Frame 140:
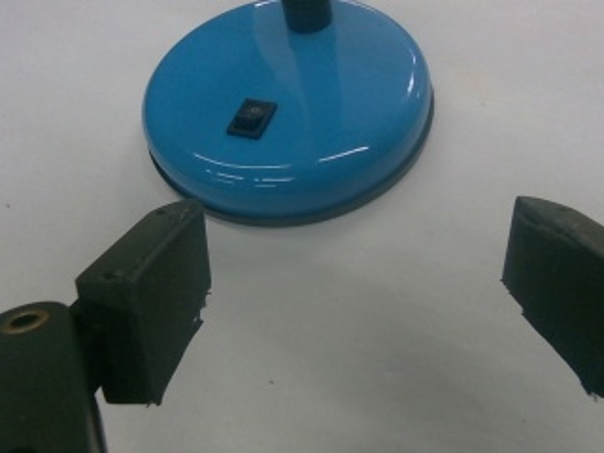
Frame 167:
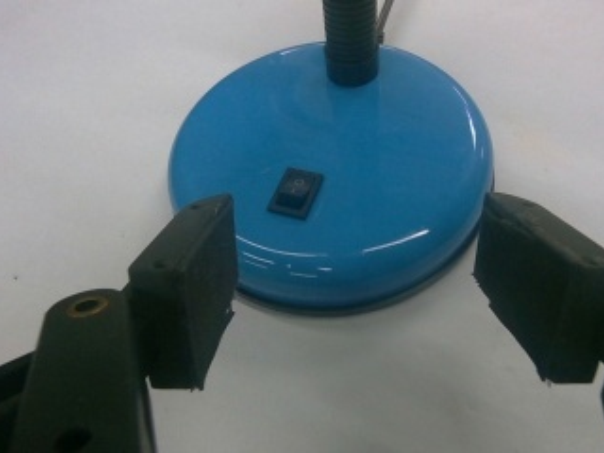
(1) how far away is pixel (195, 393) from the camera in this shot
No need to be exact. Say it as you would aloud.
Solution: Fifteen centimetres
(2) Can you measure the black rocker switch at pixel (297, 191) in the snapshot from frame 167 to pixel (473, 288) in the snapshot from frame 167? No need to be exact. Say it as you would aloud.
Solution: Eight centimetres
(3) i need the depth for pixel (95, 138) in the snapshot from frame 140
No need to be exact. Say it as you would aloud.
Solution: Twenty-two centimetres
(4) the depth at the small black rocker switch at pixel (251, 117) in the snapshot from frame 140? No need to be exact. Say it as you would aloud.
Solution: Eighteen centimetres
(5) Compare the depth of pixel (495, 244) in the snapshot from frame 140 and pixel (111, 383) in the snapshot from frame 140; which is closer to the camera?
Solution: Pixel (111, 383) in the snapshot from frame 140
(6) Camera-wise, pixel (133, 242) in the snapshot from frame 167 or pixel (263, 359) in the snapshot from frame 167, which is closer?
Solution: Pixel (263, 359) in the snapshot from frame 167
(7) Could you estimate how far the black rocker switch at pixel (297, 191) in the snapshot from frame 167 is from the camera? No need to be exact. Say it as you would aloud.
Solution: Fifteen centimetres
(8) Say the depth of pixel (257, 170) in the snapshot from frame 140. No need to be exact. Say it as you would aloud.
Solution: Sixteen centimetres
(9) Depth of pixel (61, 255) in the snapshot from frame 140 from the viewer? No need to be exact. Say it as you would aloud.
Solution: Eighteen centimetres
